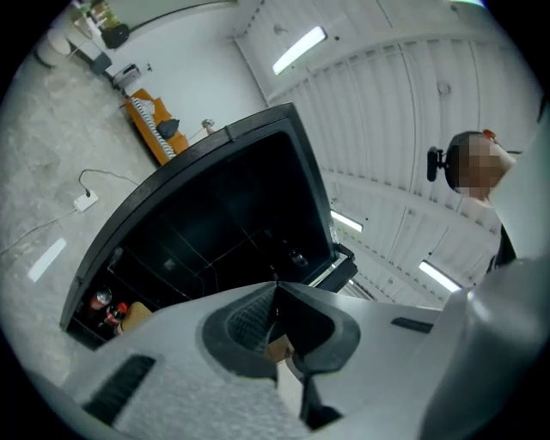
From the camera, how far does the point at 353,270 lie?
0.920ft

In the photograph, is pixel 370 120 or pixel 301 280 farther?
pixel 370 120

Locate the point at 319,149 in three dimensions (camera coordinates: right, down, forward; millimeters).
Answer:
(928, -1466, 2423)

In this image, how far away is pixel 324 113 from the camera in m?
1.750

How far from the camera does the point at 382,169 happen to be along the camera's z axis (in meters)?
1.536

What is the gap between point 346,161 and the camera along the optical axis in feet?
6.728

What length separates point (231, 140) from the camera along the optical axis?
14.2cm

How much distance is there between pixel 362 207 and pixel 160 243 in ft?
9.768

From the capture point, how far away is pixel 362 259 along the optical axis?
10.478ft

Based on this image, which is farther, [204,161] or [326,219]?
[326,219]

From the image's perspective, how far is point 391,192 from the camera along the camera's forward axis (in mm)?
1478

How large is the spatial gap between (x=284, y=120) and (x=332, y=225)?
0.724 feet

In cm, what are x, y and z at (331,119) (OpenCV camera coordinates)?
(93.6, -164.7, 172.8)

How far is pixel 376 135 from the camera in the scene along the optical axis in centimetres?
130.0

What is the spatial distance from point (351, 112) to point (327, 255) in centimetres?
215.8

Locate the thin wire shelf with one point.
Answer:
(216, 250)

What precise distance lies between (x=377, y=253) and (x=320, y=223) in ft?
11.426

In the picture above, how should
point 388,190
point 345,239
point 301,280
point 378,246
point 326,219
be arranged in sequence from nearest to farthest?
point 326,219 < point 301,280 < point 388,190 < point 378,246 < point 345,239
